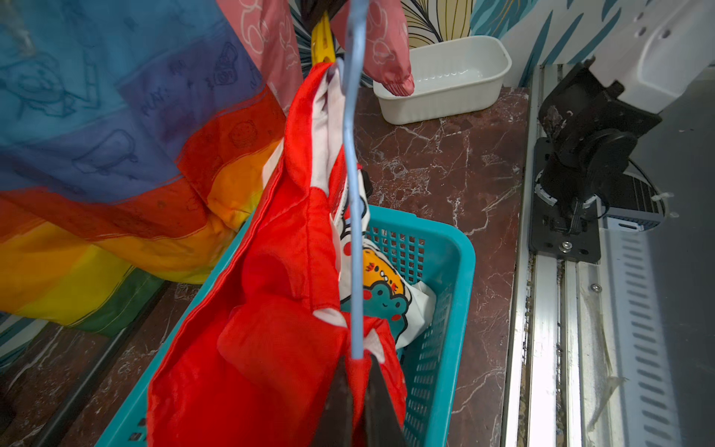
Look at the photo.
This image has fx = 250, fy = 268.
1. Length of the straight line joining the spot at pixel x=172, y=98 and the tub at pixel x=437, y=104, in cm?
42.7 cm
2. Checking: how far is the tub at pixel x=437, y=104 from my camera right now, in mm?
474 mm
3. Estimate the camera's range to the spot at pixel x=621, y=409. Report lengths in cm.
23.1 cm
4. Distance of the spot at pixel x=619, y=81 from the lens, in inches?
8.6 in
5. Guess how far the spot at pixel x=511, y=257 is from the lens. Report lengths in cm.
32.9 cm
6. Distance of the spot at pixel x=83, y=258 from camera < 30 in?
yes
